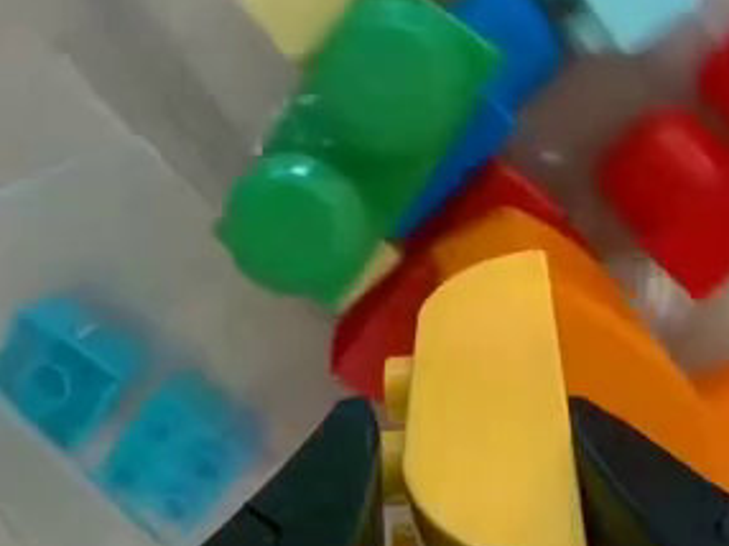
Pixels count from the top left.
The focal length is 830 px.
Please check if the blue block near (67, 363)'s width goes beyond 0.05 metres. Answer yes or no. no
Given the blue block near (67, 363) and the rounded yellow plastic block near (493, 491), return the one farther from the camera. the blue block
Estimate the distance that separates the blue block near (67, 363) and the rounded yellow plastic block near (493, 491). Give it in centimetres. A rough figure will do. 16 centimetres
